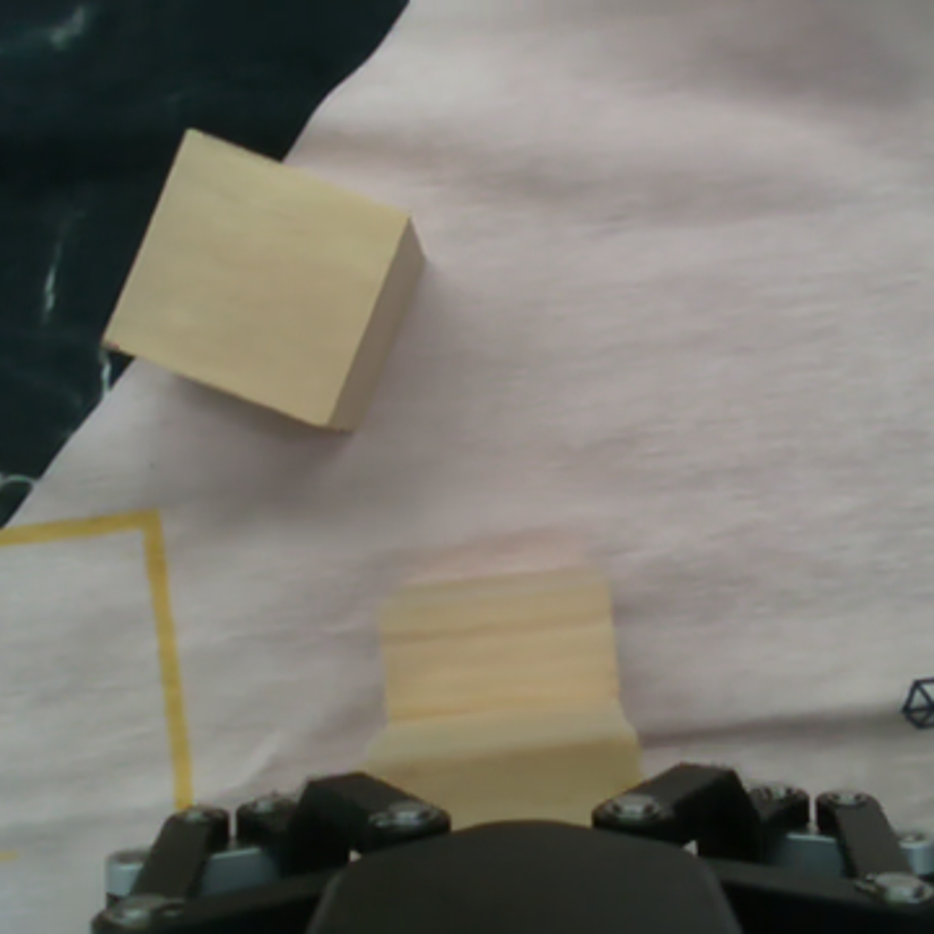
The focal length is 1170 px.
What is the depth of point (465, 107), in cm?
35.6
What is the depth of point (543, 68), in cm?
35.7
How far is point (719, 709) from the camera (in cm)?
35.6
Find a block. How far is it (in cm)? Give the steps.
Position in the image: (265, 297)
Edges: (228, 391), (313, 179)
Apparent size = sqrt((313 - 228)^2 + (391 - 179)^2) = 228 px
True size ≈ 5.8 cm
Distance from the camera = focal length * true size / apparent size = 1170 * 5.8 / 228 = 29.8 cm
